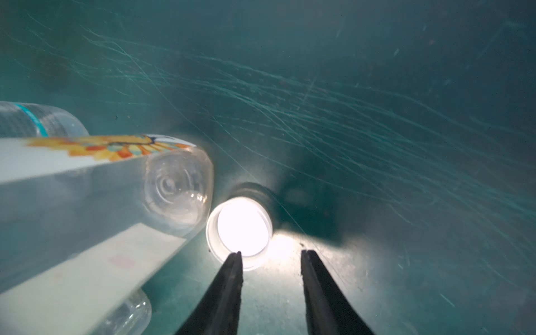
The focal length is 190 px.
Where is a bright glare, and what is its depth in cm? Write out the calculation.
Location: (243, 231)
Edge pixels: (228, 204), (256, 253)
Span in pixels = sqrt((256 - 228)^2 + (253 - 204)^2) = 56 px
True span: about 3.6 cm
Distance = focal length * true span / span in pixels = 190 * 3.6 / 56 = 12.2 cm
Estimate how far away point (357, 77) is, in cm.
10.3
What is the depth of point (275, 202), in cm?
11.9
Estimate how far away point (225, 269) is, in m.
0.08
